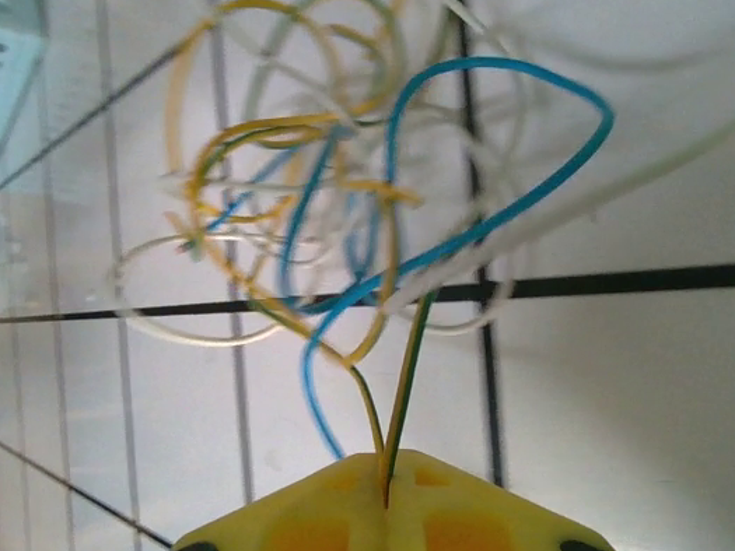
Tell which is farther away: point (161,262) or point (619,90). Return JSON.
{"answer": "point (161,262)"}

Of point (168,515) and point (662,386), which has the smaller depth? Return JSON.
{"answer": "point (662,386)"}

How far from the camera would you say point (560,56) is, in centimeters? Return JSON.
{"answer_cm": 10.5}

